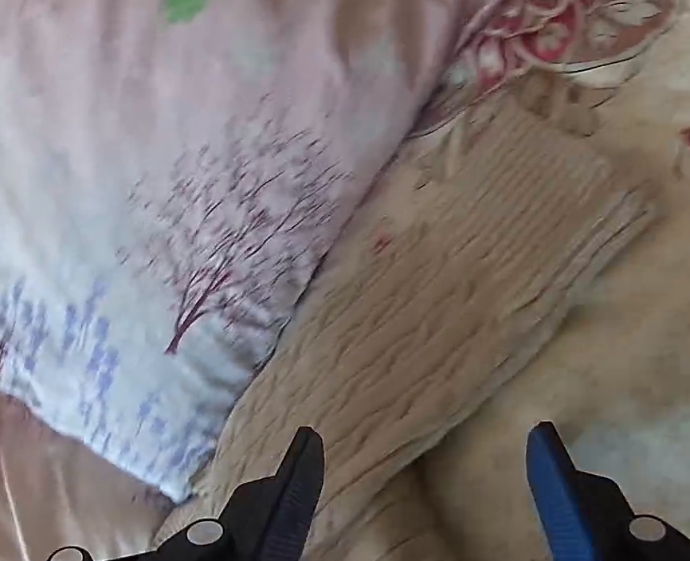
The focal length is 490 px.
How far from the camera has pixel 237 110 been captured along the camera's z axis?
22.1 cm

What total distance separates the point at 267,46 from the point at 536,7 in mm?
122

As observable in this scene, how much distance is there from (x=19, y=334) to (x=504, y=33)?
336 mm

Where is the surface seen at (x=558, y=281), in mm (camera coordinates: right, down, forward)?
(59, 0, 127)

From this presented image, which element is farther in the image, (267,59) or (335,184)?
(335,184)

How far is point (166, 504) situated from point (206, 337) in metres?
0.186

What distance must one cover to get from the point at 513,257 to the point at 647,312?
0.050 metres

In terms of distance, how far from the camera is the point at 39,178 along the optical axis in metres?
0.237

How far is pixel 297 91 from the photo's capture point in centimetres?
22.0

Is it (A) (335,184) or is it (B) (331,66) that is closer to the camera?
(B) (331,66)

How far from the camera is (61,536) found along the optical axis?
329 mm

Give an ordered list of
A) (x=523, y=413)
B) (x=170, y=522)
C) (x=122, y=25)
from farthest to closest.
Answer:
(x=170, y=522), (x=122, y=25), (x=523, y=413)

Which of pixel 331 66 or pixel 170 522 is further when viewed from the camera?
pixel 170 522

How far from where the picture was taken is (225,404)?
0.986 ft

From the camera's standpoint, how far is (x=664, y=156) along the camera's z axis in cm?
10.7

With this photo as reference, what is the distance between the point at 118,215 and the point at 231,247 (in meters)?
0.065

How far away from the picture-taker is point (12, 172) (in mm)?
239

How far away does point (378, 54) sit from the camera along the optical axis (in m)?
0.224

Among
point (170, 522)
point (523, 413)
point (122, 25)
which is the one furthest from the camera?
point (170, 522)

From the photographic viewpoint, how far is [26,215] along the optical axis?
0.808 feet

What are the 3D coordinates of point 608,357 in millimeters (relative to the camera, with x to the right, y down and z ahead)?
(64, 19, 107)

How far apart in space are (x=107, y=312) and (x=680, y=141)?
0.281 m

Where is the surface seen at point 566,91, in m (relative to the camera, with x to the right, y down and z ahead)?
(0.073, -0.067, 0.148)
